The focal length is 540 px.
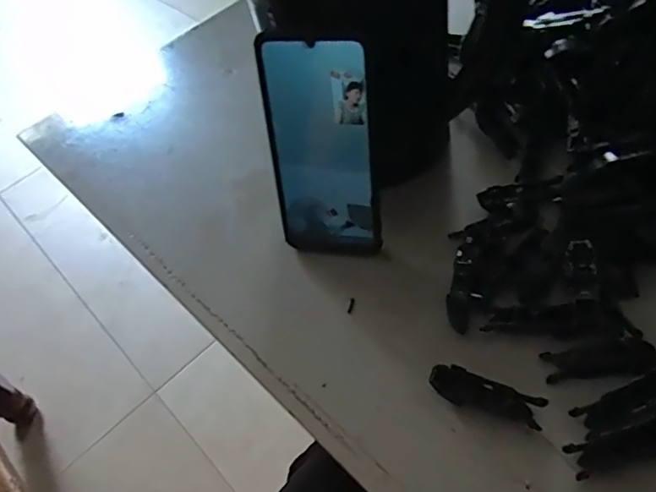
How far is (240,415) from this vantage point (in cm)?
92.1

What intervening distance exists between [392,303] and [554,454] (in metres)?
0.149

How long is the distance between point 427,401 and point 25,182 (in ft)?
4.780

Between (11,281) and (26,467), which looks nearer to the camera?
(26,467)

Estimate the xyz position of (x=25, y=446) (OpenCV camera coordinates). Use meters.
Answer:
(-0.554, 0.370, 1.038)

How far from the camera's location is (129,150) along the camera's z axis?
58.3 centimetres

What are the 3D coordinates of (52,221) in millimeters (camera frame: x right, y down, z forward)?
(-675, -61, 1383)

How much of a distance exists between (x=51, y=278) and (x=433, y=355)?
3.839 feet

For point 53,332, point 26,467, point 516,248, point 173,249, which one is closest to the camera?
point 516,248

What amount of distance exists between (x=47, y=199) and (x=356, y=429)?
1.313 metres

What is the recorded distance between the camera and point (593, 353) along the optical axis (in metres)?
0.340

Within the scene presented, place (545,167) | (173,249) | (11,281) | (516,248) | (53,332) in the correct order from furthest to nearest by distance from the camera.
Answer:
1. (11,281)
2. (53,332)
3. (173,249)
4. (545,167)
5. (516,248)

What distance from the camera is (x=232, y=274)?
45.4 centimetres

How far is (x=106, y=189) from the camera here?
0.531 m

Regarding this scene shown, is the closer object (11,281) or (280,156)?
(280,156)

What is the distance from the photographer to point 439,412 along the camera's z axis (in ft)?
1.141

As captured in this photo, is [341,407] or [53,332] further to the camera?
[53,332]

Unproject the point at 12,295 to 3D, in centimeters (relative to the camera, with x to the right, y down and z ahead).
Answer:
(-73.0, 11.5, 131.1)

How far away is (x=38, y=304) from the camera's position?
1257 mm

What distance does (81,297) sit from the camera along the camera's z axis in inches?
47.74

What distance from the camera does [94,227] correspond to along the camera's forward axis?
128.7 centimetres

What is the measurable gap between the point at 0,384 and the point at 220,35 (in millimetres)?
728

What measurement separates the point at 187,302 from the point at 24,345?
89.8 centimetres
